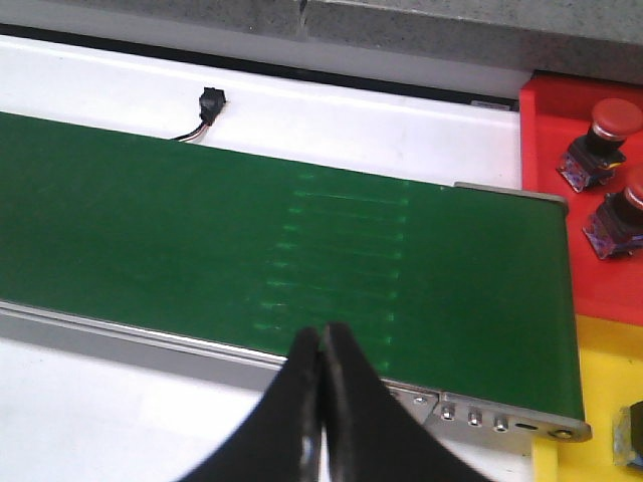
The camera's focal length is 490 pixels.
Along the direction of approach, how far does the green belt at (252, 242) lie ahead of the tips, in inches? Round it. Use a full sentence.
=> Along the gripper's pointing direction, the green belt at (252, 242) lies ahead of the fingertips by 8 in.
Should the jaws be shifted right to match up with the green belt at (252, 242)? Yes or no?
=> no
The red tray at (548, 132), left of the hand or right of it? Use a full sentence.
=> Aligning the TCP with the red tray at (548, 132) requires a shift to the right.
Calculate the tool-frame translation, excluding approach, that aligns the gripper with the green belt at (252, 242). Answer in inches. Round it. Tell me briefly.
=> You'd move 2 in to the left and 2 in down.
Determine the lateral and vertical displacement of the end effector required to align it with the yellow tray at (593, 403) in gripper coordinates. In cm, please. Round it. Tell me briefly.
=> You'd move 18 cm to the right and 15 cm down.
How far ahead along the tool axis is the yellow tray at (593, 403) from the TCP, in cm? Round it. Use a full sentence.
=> The yellow tray at (593, 403) lies ahead of the gripper tips, along the gripper axis, by 17 cm.
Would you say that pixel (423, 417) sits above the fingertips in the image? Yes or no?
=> No.
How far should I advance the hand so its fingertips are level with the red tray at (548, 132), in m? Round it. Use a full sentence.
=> For the fingertips to be even with the red tray at (548, 132), the arm must advance 0.38 m.
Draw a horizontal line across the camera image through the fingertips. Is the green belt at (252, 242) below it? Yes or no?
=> No.
